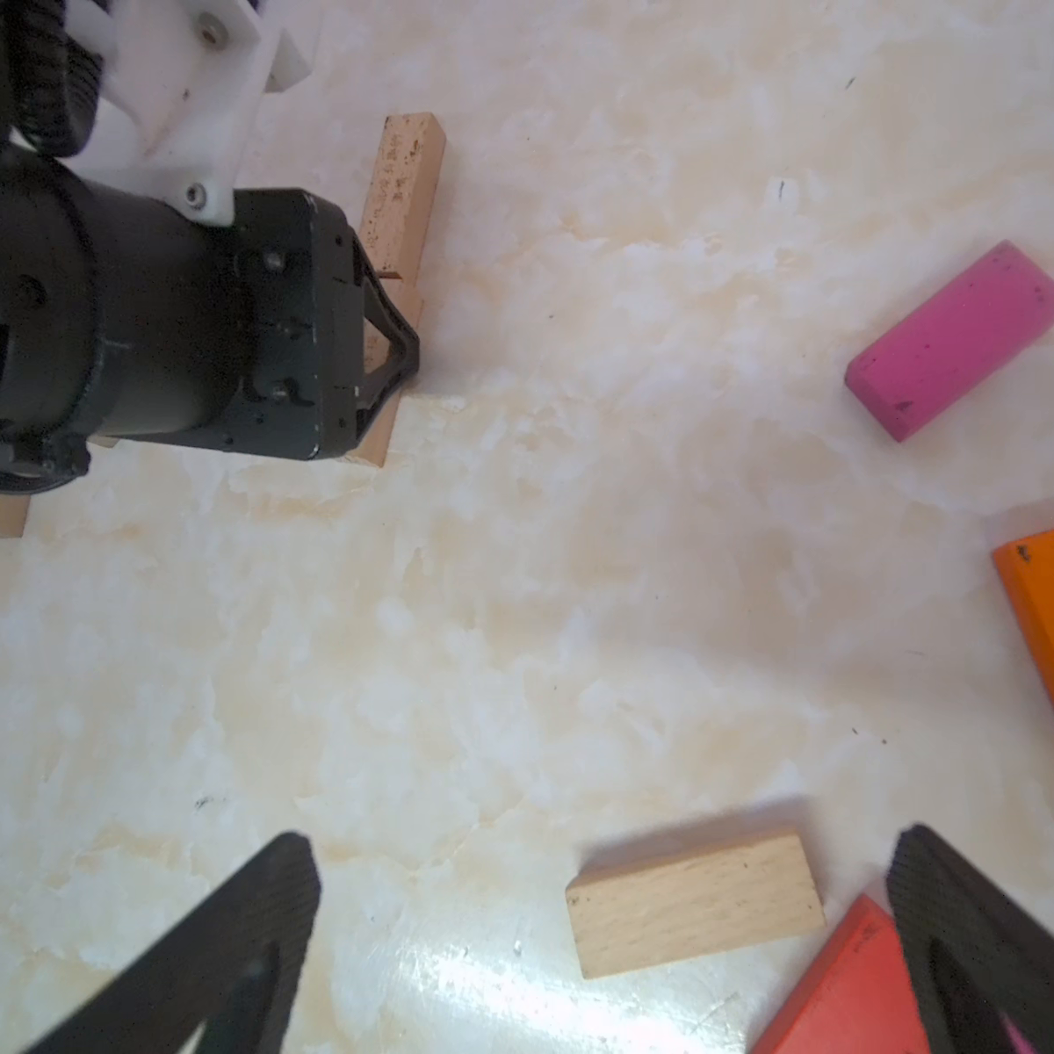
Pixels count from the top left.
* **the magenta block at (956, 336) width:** 3 cm
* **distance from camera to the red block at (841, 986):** 17 cm
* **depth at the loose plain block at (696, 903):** 18 cm
